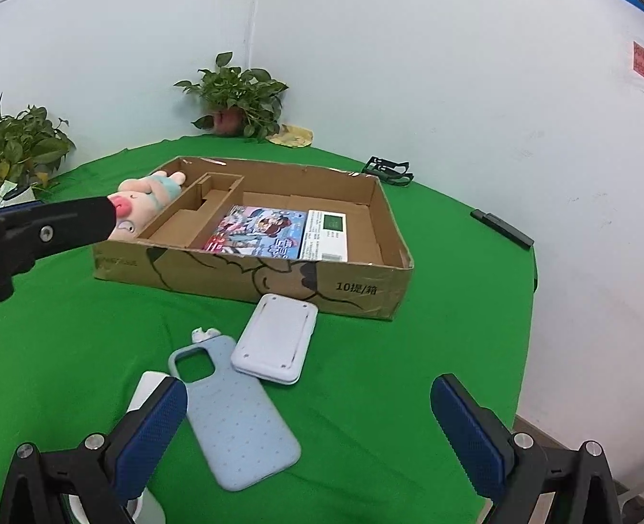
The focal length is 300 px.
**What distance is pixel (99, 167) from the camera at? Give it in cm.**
81.3 cm.

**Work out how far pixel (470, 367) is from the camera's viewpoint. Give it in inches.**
13.0 in.

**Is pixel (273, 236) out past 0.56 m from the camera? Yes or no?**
No.

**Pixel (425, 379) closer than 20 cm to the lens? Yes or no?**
No.

